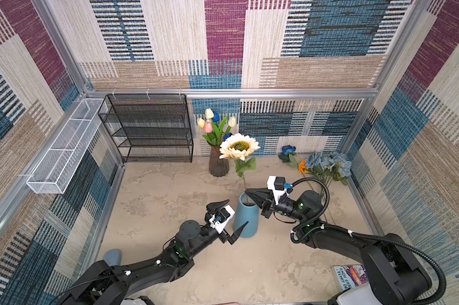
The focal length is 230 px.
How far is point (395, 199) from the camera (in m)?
0.905
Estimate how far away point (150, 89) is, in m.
0.954
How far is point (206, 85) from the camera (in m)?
0.968
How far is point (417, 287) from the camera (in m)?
0.451
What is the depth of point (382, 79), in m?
0.933
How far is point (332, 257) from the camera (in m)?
0.895
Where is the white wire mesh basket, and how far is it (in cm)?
(83, 122), 89.3 cm
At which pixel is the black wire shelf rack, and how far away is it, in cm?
(146, 127), 112.9 cm
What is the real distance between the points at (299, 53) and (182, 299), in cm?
99.6
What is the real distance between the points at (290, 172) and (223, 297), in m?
0.685
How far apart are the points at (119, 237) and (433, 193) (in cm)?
113.7
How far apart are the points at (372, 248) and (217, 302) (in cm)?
53.6
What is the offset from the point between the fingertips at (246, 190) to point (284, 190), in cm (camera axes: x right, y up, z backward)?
10.4, 0.5, 9.0
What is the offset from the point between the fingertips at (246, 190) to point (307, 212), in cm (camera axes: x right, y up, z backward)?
16.7, -5.8, 10.2
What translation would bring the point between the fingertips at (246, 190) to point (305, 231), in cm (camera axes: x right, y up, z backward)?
16.6, -11.6, 8.6
